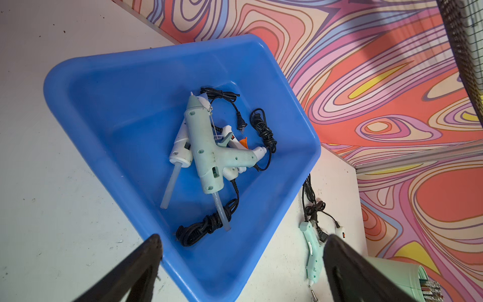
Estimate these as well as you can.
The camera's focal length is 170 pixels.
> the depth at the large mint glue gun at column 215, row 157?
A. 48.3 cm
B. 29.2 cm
B.
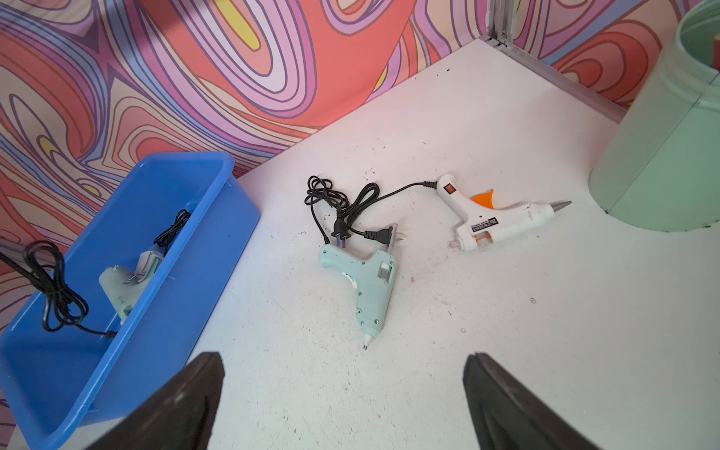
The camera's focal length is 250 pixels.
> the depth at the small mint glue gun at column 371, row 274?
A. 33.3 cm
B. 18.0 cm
A.
